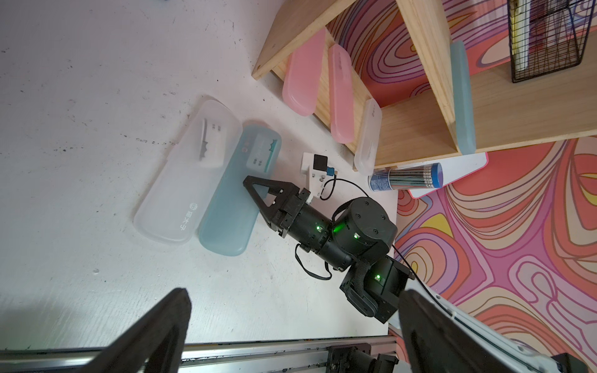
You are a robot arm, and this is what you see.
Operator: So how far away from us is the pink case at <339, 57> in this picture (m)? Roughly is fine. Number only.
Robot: 0.49
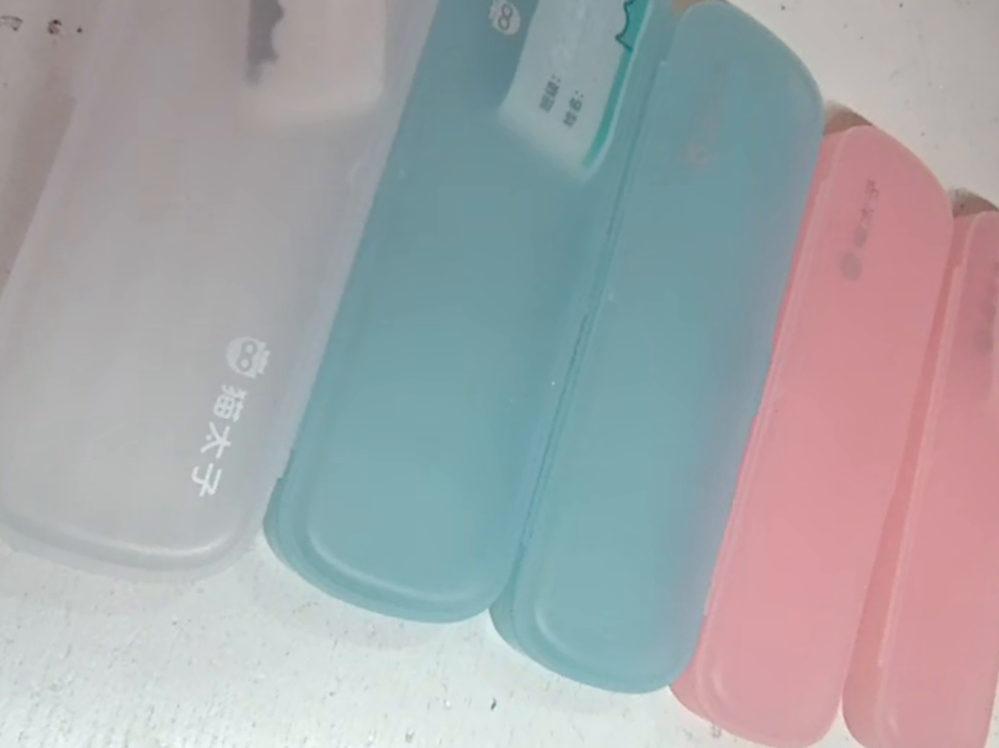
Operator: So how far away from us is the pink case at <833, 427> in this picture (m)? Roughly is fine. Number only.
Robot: 0.37
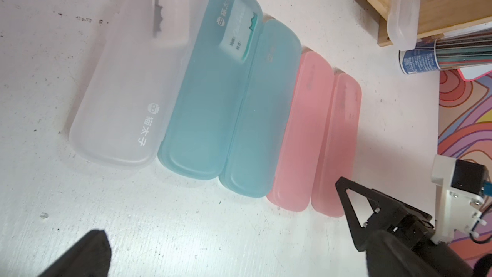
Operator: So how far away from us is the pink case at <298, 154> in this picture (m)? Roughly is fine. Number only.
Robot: 0.37
